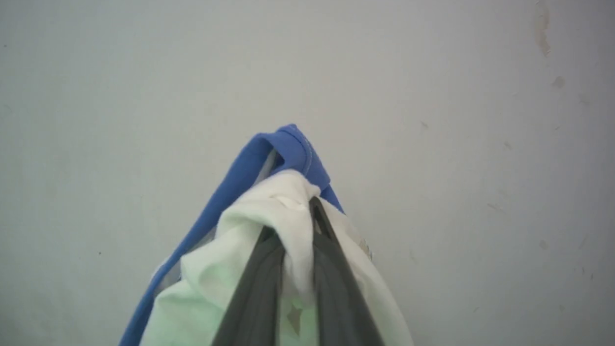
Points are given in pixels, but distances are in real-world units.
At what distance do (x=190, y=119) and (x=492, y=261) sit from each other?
0.546 meters

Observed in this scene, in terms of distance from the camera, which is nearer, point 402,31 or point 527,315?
point 402,31

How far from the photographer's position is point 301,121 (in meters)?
0.383

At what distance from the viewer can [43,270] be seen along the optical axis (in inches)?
23.31

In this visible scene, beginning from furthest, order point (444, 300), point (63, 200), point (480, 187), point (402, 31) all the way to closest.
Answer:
point (63, 200)
point (444, 300)
point (480, 187)
point (402, 31)

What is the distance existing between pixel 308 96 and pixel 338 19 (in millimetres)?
108

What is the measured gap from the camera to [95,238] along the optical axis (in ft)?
1.728

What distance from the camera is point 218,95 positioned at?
38.6cm

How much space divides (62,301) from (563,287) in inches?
43.11

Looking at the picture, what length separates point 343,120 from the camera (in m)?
0.377

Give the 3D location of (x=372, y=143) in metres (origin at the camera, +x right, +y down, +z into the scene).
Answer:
(0.099, -0.045, 0.382)

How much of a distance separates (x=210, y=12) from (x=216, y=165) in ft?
0.787

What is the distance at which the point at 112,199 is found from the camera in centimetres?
49.2

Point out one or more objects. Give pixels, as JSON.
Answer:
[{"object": "garment", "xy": [212, 272]}]

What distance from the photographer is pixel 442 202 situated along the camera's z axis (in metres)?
0.377

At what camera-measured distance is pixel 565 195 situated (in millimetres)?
344

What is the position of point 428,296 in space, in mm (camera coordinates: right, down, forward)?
(205, 211, 417)

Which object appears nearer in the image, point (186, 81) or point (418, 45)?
point (418, 45)
